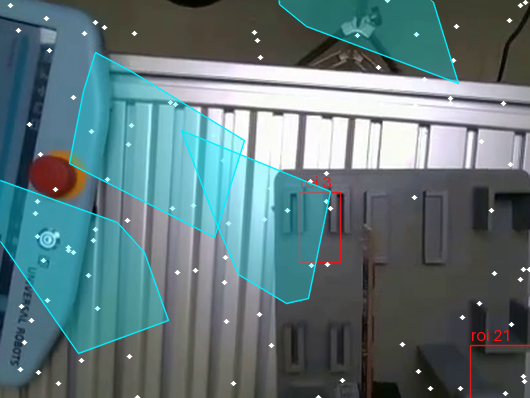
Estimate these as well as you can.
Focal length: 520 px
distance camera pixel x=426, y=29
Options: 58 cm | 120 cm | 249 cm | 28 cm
120 cm
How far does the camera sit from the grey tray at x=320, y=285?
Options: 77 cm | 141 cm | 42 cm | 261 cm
42 cm
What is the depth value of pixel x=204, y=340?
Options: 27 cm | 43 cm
43 cm
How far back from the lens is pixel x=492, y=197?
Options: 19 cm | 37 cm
37 cm
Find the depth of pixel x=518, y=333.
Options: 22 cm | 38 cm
38 cm
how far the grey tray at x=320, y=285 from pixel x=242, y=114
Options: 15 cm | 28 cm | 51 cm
15 cm
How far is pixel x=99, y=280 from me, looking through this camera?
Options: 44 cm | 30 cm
44 cm
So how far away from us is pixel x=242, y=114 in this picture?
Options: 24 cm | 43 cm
43 cm
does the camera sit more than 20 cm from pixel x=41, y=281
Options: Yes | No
Yes
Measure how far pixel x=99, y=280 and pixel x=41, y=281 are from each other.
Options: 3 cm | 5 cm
5 cm
